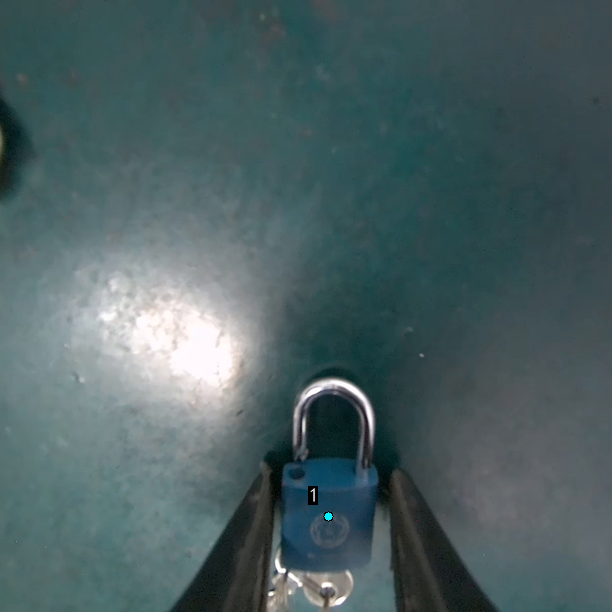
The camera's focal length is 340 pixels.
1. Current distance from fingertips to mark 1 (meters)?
Estimated at 0.010 meters.
